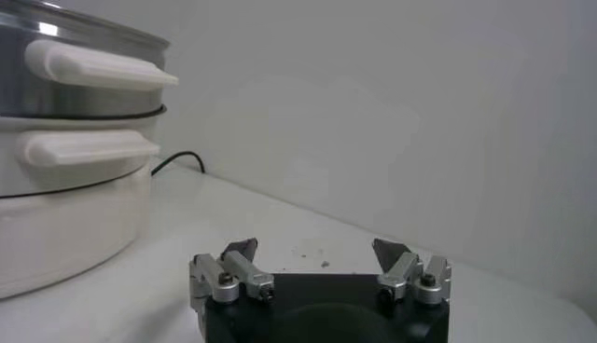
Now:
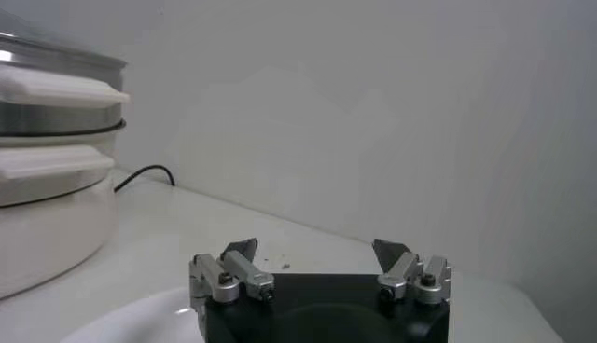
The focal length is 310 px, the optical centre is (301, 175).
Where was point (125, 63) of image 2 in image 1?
[169, 44]
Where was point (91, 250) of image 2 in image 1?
[129, 239]
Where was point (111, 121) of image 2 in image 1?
[153, 106]
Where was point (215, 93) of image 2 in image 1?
[250, 79]
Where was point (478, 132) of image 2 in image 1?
[537, 130]
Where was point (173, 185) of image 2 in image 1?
[203, 172]
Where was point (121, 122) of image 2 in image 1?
[162, 107]
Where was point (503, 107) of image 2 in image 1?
[569, 103]
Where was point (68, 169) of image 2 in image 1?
[114, 155]
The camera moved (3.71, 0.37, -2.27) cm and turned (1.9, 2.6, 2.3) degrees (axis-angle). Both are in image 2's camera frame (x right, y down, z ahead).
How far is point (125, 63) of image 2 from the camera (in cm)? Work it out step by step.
Same point in image 1: (169, 44)
Lens distortion: small
Corrected for the turn = (169, 44) rotated by (-1.9, -2.6, -2.3) degrees = (149, 59)
Disparity in x = 149 - 125 = 24 px
Pixels from centre = 149 - 301 = -152 px
Depth = (focal length * move right - pixels from centre * move ahead) / disparity = (310 * 3.71 - (-152) * (-2.27)) / 24 = (1150.1 - 345.04) / 24 = 805.06 / 24 = 33.5 cm
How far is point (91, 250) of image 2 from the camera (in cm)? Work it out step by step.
Same point in image 1: (129, 239)
Lens distortion: small
Corrected for the turn = (129, 239) rotated by (-1.9, -2.6, -2.3) degrees = (112, 259)
Disparity in x = 112 - 91 = 21 px
Pixels from centre = 112 - 301 = -189 px
Depth = (focal length * move right - pixels from centre * move ahead) / disparity = (310 * 3.71 - (-189) * (-2.27)) / 21 = (1150.1 - 429.03) / 21 = 721.07 / 21 = 34.3 cm
